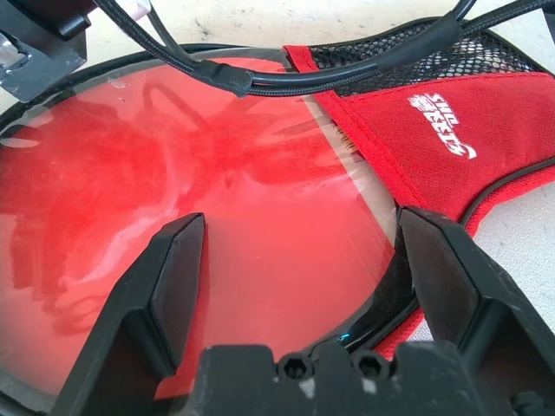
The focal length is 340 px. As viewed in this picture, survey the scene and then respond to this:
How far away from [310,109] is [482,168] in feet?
0.258

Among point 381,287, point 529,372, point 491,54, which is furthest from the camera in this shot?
point 491,54

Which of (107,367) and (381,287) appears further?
(381,287)

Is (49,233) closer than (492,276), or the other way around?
(492,276)

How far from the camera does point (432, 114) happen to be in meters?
0.154

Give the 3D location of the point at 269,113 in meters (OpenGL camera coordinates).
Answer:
(-0.004, 0.045, -0.158)

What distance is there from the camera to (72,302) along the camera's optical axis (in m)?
0.115

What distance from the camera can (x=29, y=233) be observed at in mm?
126

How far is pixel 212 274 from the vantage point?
0.121m

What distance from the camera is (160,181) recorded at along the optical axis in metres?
0.139

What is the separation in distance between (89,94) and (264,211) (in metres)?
0.104

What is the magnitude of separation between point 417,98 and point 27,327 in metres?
0.179

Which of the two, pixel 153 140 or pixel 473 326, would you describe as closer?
pixel 473 326

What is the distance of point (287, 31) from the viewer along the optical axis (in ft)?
0.721

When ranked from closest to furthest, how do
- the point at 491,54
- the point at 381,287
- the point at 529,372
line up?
the point at 529,372, the point at 381,287, the point at 491,54

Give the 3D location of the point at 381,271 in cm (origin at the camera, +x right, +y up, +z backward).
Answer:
(3.7, -2.2, -12.2)

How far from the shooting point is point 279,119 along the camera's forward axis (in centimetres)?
15.7

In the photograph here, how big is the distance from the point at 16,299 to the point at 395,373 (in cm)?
12.3

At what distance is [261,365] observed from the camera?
0.199 feet

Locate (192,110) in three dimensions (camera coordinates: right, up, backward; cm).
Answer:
(-3.9, 4.6, -15.8)

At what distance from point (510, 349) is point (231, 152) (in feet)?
0.381

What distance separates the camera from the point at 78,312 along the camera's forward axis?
114 millimetres

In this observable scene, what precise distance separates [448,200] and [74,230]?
0.472 ft
